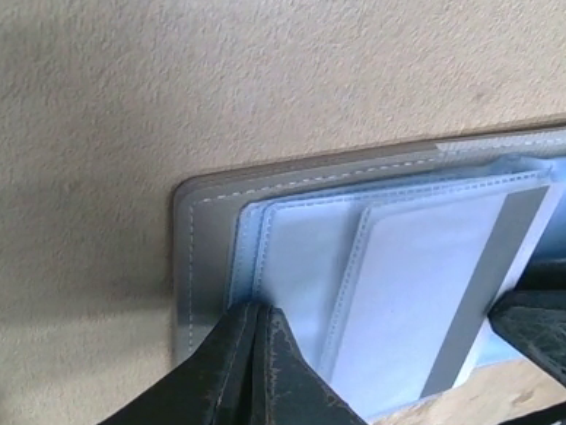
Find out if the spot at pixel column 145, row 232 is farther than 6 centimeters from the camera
Yes.
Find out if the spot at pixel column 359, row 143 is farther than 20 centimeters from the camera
No.
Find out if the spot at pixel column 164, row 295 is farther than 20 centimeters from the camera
No.
